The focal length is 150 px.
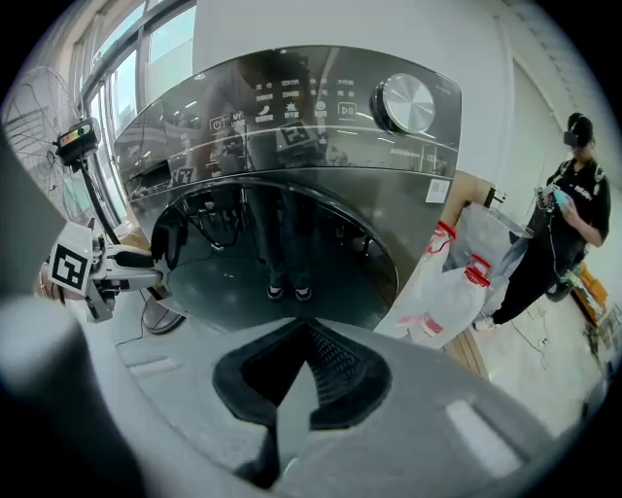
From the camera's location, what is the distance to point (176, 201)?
16.5cm

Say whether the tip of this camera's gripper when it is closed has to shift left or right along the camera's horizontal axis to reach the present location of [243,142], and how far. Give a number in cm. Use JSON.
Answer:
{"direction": "left", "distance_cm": 6.0}

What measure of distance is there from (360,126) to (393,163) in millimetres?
54

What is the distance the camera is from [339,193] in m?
0.159

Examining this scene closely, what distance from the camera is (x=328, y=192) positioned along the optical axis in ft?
0.520

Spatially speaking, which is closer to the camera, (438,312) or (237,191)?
(237,191)

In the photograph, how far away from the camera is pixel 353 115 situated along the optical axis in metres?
0.109

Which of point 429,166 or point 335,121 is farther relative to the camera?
point 429,166

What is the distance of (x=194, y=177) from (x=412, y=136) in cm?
25.8

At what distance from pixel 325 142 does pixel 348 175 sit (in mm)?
42

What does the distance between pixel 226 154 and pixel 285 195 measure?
0.081 metres

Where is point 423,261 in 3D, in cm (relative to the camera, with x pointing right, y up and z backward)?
(33.8, -4.3, -36.6)

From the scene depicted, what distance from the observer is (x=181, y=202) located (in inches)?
6.53

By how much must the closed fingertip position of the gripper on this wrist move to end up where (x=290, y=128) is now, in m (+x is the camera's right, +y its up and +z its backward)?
(-0.011, 0.167, -0.012)

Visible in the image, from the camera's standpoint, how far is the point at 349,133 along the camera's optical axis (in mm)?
120

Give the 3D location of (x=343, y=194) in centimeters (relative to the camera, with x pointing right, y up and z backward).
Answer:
(4.0, 6.0, -15.9)

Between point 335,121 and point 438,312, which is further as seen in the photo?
point 438,312

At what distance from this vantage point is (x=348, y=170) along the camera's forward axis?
14.3 cm

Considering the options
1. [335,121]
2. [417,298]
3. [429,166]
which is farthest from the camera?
[417,298]

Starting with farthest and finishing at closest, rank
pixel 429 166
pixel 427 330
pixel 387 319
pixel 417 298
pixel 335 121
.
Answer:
pixel 427 330, pixel 387 319, pixel 417 298, pixel 429 166, pixel 335 121

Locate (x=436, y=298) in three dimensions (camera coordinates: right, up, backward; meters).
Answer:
(0.535, -0.215, -0.477)

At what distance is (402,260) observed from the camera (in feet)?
0.743

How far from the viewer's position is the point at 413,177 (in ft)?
0.472

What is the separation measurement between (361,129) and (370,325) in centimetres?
45.5

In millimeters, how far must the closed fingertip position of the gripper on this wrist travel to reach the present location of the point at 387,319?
499

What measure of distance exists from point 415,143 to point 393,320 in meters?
0.538

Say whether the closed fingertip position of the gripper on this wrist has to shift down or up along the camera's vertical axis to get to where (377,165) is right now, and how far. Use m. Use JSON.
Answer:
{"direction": "up", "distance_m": 0.140}
